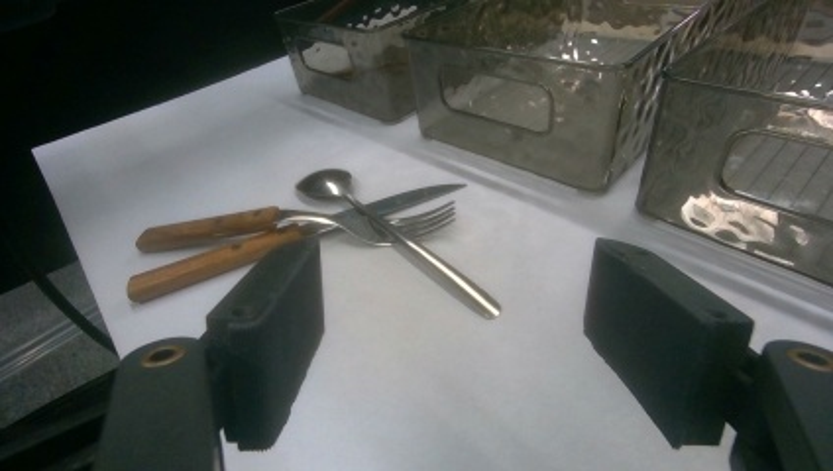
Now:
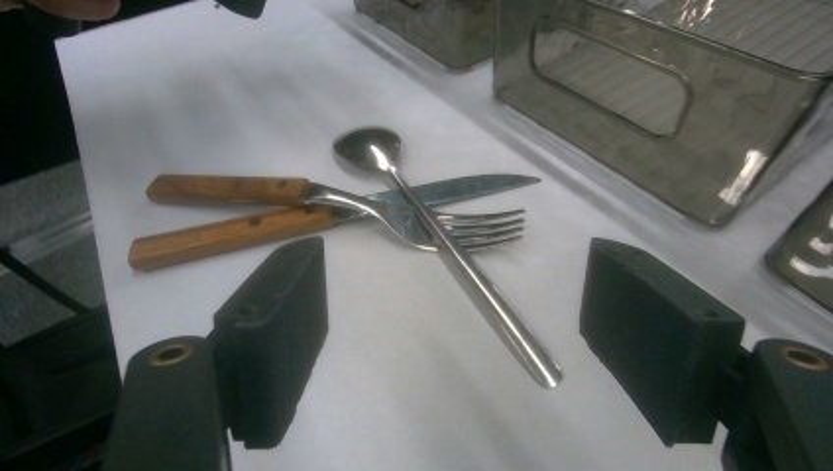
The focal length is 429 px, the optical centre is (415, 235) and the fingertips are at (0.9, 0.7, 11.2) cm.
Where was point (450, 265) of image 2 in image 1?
[403, 252]
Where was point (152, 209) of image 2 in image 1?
[142, 258]
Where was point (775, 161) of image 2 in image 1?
[619, 134]
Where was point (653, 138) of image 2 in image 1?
[537, 135]
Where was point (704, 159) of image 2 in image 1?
[576, 144]
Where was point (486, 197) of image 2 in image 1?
[425, 202]
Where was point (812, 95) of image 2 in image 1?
[623, 81]
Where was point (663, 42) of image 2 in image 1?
[525, 65]
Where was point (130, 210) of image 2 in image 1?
[122, 263]
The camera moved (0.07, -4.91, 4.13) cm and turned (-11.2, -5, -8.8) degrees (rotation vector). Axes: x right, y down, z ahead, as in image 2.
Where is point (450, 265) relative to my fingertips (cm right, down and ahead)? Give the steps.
In image 1: (403, 252)
Lens distortion: small
With the camera's turn undone = (403, 252) rotated by (11.2, 5, 8.8) degrees = (445, 169)
Shift in y = 169 - 265 = -96 px
Pixels from centre = 169 - 235 = -66 px
Depth = (focal length * move down - pixels from centre * move ahead) / shift = (429 * (-4.91) - (-66) * 4.13) / (-96) = (-2106.39 - (-272.58)) / (-96) = -1833.81 / (-96) = 19.1 cm
Right of the camera = (x - centre x) * depth / focal length = (450 - 415) * 19.1 / 429 = 1.6 cm
Down from the camera = (y - centre y) * depth / focal length = (265 - 235) * 19.1 / 429 = 1.3 cm
Offset = (right, down, depth) - fingertips = (1.6, 1.3, 19.1) - (0.9, 0.7, 11.2) = (0.7, 0.6, 7.9) cm
Between the fingers? no
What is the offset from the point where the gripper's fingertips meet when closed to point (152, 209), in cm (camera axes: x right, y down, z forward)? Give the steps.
In image 1: (142, 258)
Lens distortion: small
With the camera's turn undone = (142, 258) rotated by (11.2, 5, 8.8) degrees = (194, 137)
Shift in y = 137 - 209 = -72 px
Pixels from centre = 137 - 235 = -98 px
Depth = (focal length * move down - pixels from centre * move ahead) / shift = (429 * (-4.91) - (-98) * 4.13) / (-72) = (-2106.39 - (-404.74)) / (-72) = -1701.65 / (-72) = 23.6 cm
Right of the camera: about -14.7 cm
Down from the camera: about -1.5 cm
Offset = (right, down, depth) - fingertips = (-14.7, -1.5, 23.6) - (0.9, 0.7, 11.2) = (-15.6, -2.2, 12.4) cm
Between the fingers? no
